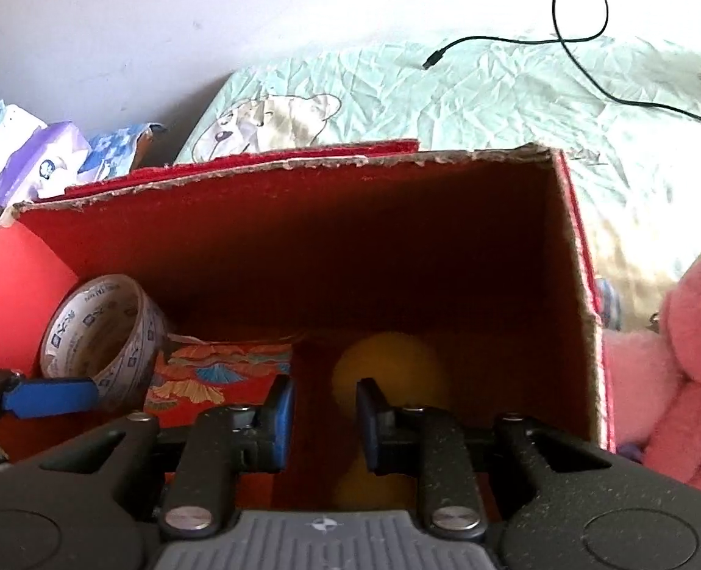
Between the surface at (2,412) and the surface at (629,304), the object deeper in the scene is the surface at (629,304).
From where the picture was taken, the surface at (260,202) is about 0.190 metres away.
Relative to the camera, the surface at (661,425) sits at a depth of 0.139 metres.
